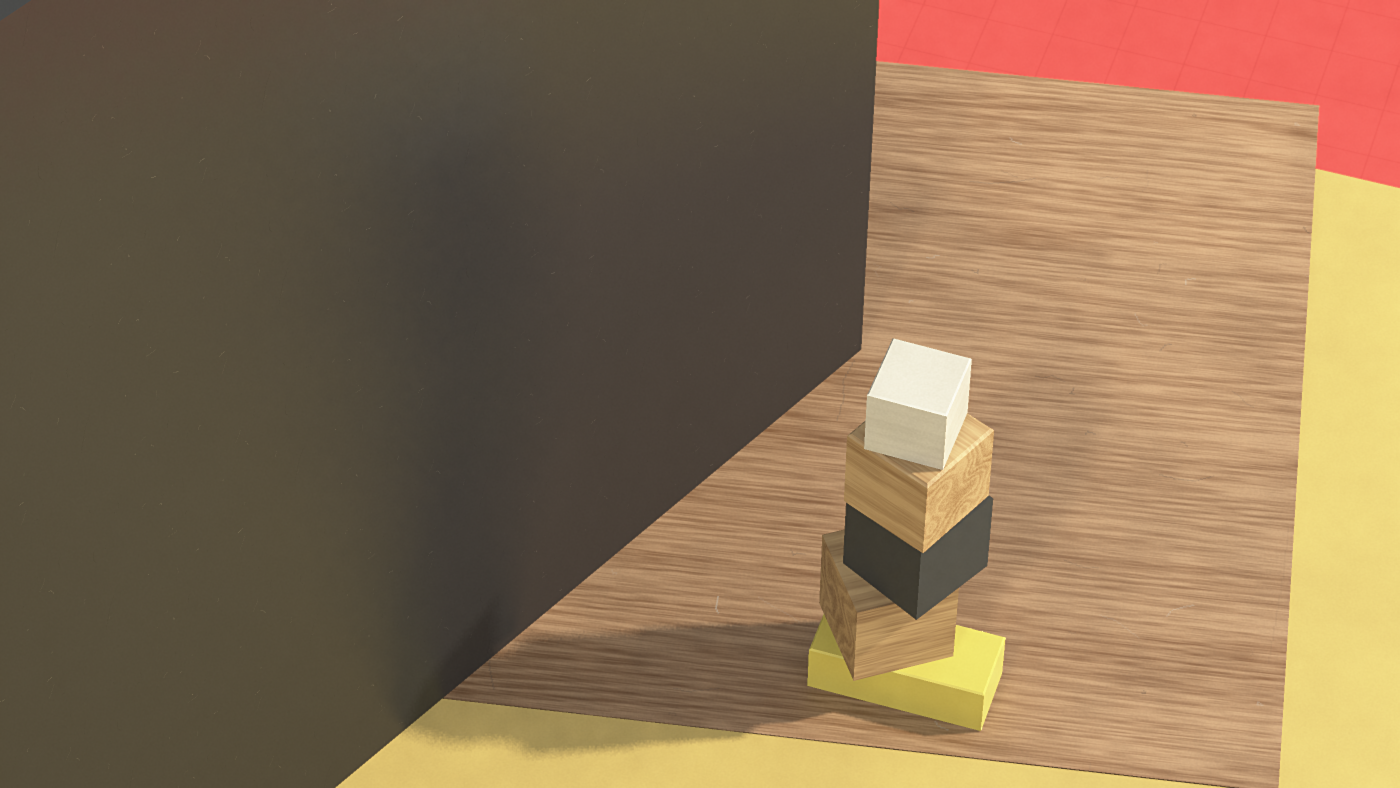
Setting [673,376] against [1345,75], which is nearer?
[673,376]

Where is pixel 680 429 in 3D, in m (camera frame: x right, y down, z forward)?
(-0.006, 0.012, 1.459)

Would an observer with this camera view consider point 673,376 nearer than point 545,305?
No

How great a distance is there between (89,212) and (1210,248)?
1.799 ft

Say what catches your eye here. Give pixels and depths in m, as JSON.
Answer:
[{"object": "cube", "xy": [917, 403], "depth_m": 1.321}]

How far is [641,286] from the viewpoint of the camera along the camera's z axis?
4.554ft

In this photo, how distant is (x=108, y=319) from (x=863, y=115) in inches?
13.93

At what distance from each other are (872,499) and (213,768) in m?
0.22

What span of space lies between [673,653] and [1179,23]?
1.43 meters

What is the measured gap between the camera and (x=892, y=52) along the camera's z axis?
277.2cm

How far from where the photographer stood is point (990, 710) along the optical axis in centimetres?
142.5

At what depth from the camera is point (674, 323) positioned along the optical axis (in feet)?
4.65

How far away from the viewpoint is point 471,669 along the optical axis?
1432 millimetres

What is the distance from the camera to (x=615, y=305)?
4.532 ft

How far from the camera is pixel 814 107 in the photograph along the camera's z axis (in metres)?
1.42

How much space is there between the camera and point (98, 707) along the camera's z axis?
1.27m

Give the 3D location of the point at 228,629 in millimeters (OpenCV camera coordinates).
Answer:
(-140, 70, 1300)

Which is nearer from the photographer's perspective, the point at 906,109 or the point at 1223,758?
the point at 1223,758
